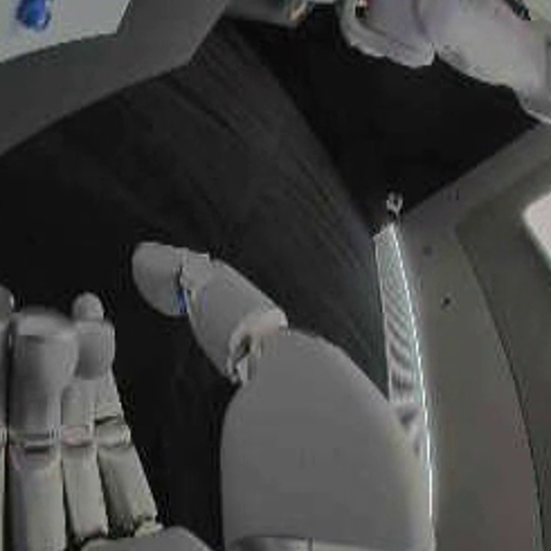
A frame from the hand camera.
Which has more distance from the camera: point column 115, row 37 or point column 57, row 39?
1) point column 57, row 39
2) point column 115, row 37
Answer:
2
For this image, determine the depth of point column 59, row 64.
1) 128 millimetres
2) 255 millimetres
Answer:
2
Guess how far point column 84, row 75 is from the lens.
1) 323 millimetres
2) 476 millimetres
Answer:
1
What's the distance from my viewpoint to point column 23, row 104?
1) 234 millimetres
2) 459 millimetres
Answer:
1
Estimate depth: point column 160, row 25.
1) 431 millimetres
2) 207 millimetres
Answer:
1
What's the 3D distance point column 160, row 25 to point column 84, row 75?
1) 39 millimetres
2) 171 millimetres
3) 82 millimetres
4) 359 millimetres
Answer:
2
how far between point column 59, row 64 and point column 23, row 104
1) 8 millimetres
2) 16 millimetres
3) 55 millimetres
4) 29 millimetres
Answer:
3
How far is point column 57, row 39 to point column 115, row 37?
1) 134 millimetres
2) 803 millimetres
3) 442 millimetres
4) 243 millimetres
Answer:
1
